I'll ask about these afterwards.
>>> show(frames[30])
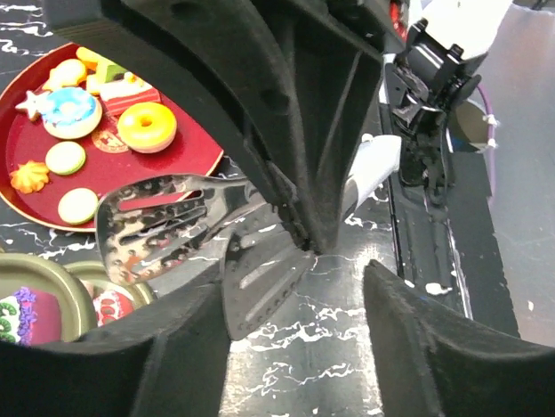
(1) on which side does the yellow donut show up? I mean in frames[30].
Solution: Left
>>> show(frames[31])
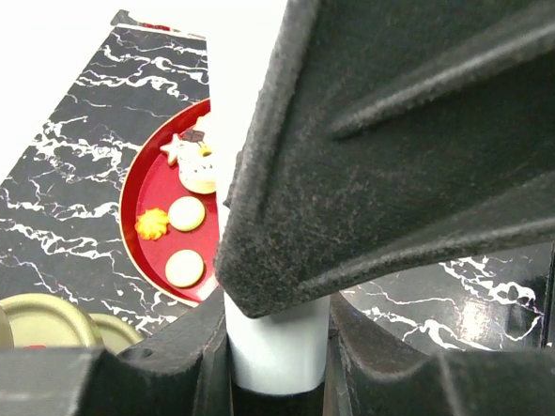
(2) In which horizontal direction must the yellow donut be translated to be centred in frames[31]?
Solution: Right
